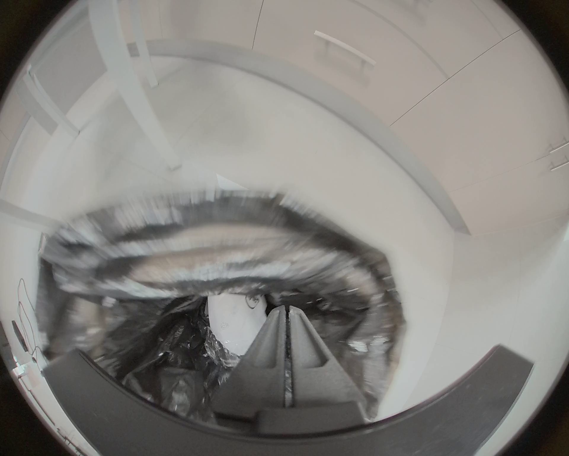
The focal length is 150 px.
Find the depth of the point at [348, 126].
45.2 cm
Find the depth of the point at [275, 112].
37.5 cm
Find the depth of the point at [260, 93].
37.5 cm
Find the depth of the point at [418, 290].
44.0 cm
Find the depth of the point at [173, 104].
29.5 cm
Find the depth of the point at [229, 161].
31.7 cm
depth of the point at [345, 229]
37.9 cm
